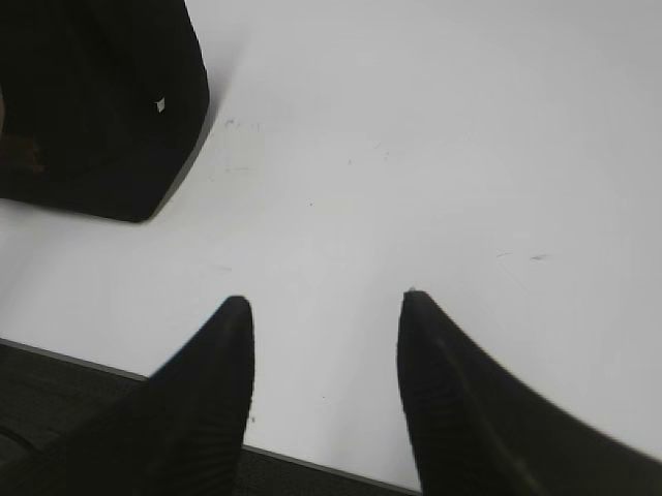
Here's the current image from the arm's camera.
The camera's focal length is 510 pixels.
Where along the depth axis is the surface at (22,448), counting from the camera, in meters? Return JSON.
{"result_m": 0.829}
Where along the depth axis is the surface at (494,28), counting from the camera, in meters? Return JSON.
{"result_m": 0.527}
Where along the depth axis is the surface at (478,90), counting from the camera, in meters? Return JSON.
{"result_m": 0.477}
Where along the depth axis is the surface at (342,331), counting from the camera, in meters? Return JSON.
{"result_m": 0.347}
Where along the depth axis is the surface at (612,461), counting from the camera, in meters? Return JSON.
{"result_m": 0.061}
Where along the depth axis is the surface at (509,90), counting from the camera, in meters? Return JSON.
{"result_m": 0.476}
